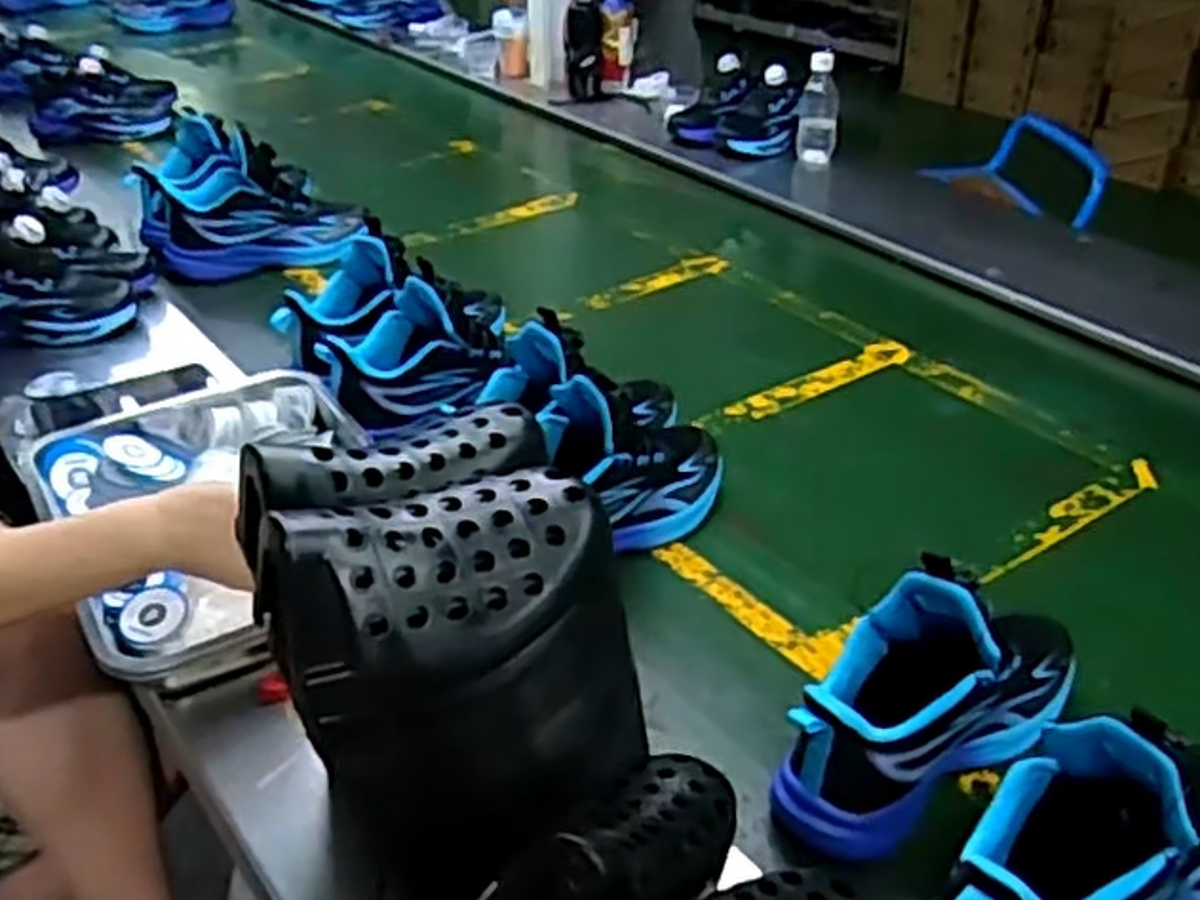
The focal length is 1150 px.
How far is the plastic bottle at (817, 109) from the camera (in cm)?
174.2
